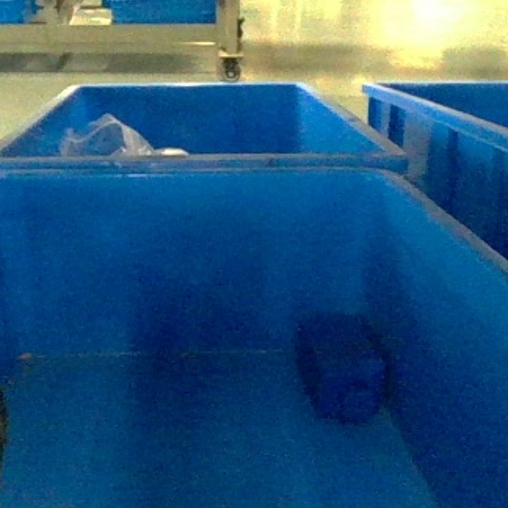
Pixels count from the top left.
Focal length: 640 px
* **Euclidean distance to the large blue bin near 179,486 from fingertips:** 31.8 cm.
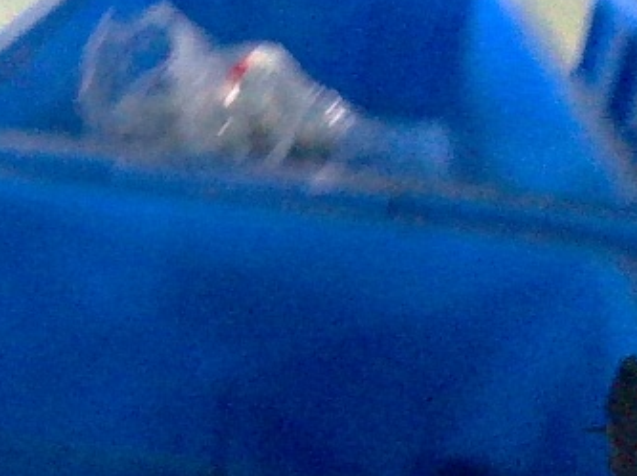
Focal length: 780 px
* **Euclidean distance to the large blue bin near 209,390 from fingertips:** 27.4 cm.
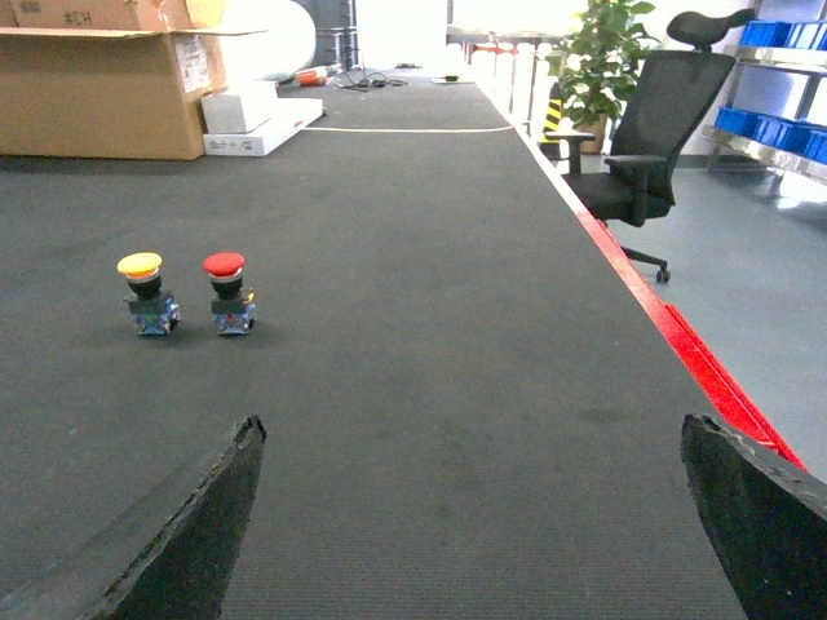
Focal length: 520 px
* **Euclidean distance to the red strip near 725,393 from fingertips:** 44.6 cm.
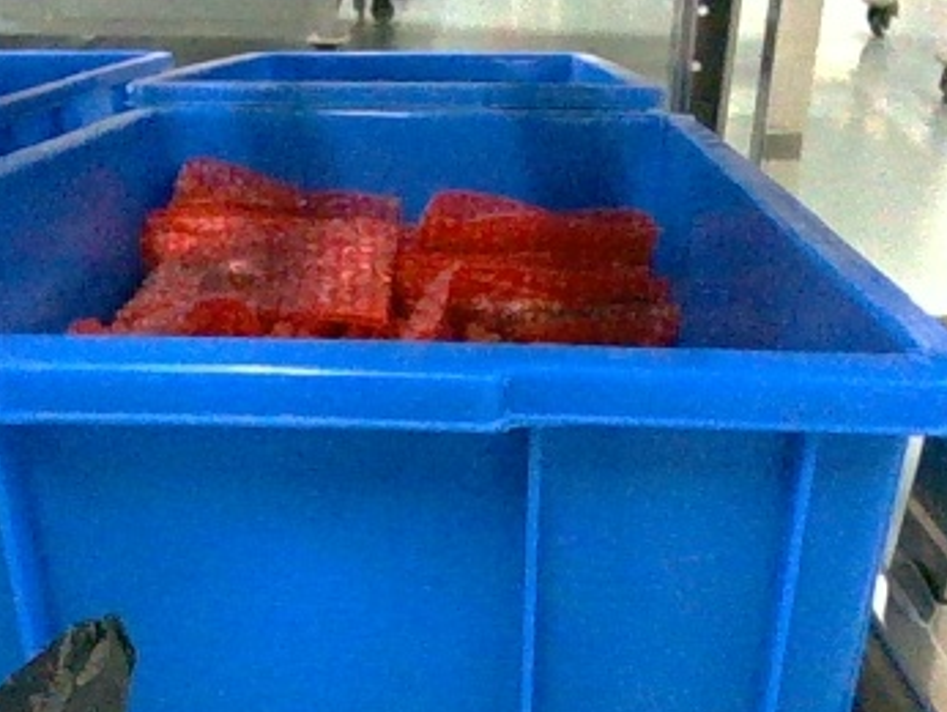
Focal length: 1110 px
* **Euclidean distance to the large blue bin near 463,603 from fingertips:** 18.4 cm.
